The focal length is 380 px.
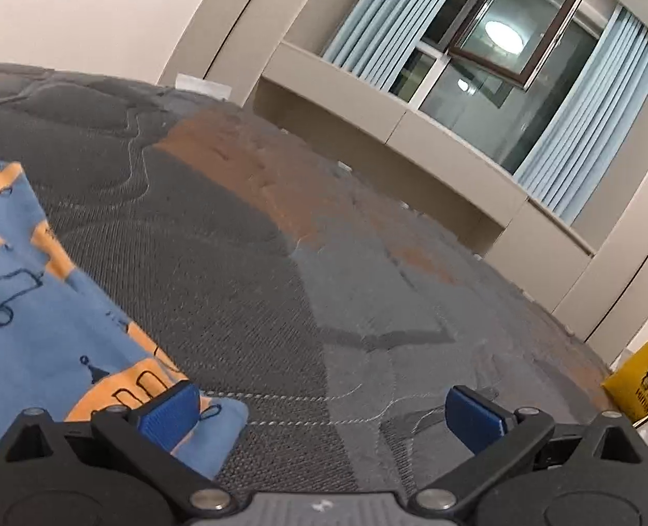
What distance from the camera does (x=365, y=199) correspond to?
882mm

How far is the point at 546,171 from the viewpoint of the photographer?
6.071 ft

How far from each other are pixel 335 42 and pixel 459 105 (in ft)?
2.867

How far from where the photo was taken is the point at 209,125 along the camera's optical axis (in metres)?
0.669

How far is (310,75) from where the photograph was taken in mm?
1610

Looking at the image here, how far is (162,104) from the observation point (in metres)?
0.638

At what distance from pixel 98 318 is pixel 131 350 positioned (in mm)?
22

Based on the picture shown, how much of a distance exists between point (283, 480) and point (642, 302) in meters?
2.140

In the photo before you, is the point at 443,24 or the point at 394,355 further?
the point at 443,24

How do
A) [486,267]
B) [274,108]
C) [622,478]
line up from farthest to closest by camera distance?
[274,108] > [486,267] > [622,478]

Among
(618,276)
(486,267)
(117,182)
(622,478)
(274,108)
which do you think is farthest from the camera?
(274,108)

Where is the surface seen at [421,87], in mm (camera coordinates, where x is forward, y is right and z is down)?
(2106, 582, -1073)

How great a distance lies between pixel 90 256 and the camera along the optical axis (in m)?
0.192

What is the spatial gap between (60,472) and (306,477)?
11.8cm

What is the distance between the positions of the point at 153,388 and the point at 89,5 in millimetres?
1675

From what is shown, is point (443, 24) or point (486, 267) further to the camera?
point (443, 24)

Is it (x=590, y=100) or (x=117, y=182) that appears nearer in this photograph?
(x=117, y=182)

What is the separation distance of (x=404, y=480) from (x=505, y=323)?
1.777 ft

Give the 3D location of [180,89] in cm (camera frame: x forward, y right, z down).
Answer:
(94.0, -39.6, -49.0)

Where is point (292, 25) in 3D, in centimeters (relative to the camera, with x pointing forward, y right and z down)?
(157.5, -14.9, -113.7)

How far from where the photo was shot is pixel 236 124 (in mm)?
842

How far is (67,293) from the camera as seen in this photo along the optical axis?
14.7 centimetres

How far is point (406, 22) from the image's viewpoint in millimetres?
1819
